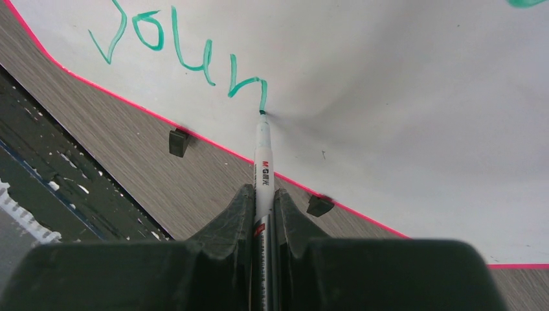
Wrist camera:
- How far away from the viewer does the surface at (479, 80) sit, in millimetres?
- 102 mm.
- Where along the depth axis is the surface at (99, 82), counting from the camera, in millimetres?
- 235 mm.
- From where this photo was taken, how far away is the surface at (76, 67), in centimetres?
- 22.6 cm.
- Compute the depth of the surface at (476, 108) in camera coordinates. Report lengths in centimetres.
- 11.2 cm.
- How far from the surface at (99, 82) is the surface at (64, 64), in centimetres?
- 3.1 cm.
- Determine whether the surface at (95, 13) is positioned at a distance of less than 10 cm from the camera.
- No.
